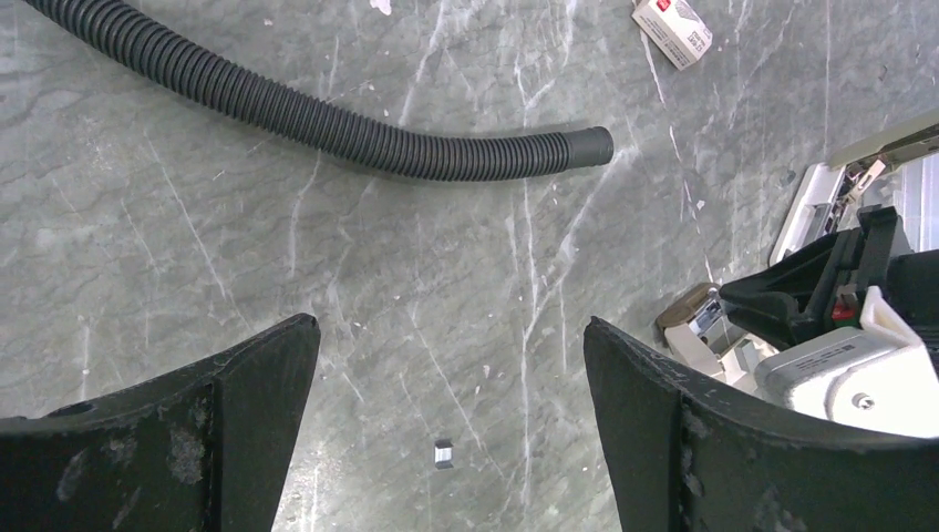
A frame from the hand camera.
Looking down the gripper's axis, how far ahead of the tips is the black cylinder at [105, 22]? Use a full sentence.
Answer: The fingertips would draw level with the black cylinder at [105, 22] after a forward move of 13.2 cm.
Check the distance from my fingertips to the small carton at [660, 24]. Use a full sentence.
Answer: Distance from the claw tips to the small carton at [660, 24] is estimated at 29.0 cm.
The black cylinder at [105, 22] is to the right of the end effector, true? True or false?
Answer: false
